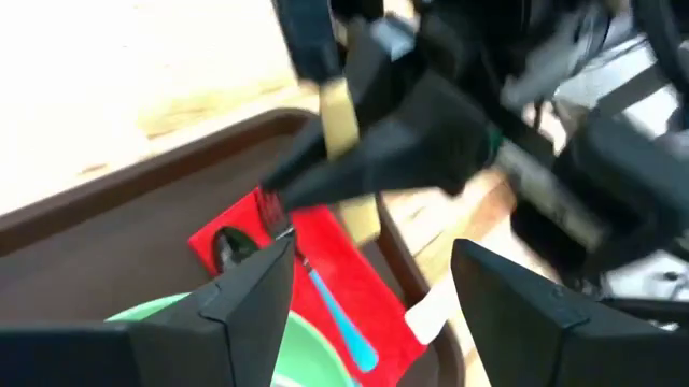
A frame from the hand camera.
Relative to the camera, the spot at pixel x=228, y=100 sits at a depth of 324 mm.
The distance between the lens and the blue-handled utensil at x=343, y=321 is 326 mm.
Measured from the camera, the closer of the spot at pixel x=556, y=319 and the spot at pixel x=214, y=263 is the spot at pixel x=556, y=319.
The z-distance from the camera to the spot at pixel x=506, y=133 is 135 mm.
